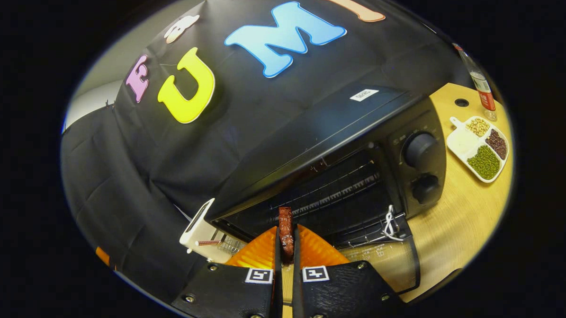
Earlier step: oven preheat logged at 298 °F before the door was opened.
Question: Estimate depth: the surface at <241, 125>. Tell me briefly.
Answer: 46.5 cm or so.

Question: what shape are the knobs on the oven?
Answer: round

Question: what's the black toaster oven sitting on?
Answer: a light wooden table

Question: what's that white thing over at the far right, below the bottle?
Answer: It's a divided tray holding beans or grains in separate sections.

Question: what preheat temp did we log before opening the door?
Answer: 298 °F

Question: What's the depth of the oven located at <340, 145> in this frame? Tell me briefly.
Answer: 9.5 cm, roughly.

